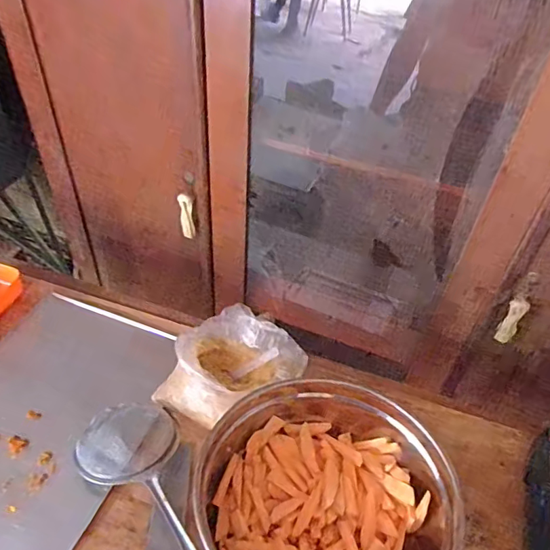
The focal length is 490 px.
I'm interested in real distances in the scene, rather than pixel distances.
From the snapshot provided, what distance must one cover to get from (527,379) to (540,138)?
0.50m

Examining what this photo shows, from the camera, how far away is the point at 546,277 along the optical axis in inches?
34.60

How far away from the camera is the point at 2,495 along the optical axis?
0.68 meters

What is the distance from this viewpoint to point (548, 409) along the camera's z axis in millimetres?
1008

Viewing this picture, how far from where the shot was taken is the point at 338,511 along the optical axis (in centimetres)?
59.7

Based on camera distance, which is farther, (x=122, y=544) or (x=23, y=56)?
(x=23, y=56)

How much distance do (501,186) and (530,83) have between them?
145mm

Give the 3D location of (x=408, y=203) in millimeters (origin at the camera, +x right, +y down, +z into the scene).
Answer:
(241, -119, 931)

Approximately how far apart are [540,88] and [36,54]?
0.91m

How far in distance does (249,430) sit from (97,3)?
2.692 feet

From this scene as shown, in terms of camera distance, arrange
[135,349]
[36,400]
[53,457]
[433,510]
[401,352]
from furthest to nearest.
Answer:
[401,352]
[135,349]
[36,400]
[53,457]
[433,510]

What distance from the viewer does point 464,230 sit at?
89.9 centimetres

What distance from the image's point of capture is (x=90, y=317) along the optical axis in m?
0.98

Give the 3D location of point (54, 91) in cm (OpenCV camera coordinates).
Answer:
(-46.3, -36.9, 110.4)

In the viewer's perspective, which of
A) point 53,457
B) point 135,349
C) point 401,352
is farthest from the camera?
point 401,352

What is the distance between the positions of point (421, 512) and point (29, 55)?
109.3 centimetres

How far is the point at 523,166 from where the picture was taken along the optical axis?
78.2cm

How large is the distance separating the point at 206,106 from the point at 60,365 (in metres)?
0.55

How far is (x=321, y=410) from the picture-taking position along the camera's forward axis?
0.74 metres

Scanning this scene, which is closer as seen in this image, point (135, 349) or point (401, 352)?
point (135, 349)

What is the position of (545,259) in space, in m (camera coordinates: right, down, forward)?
(0.459, -0.018, 0.860)

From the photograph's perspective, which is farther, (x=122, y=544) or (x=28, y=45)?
(x=28, y=45)

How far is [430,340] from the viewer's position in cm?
108.1
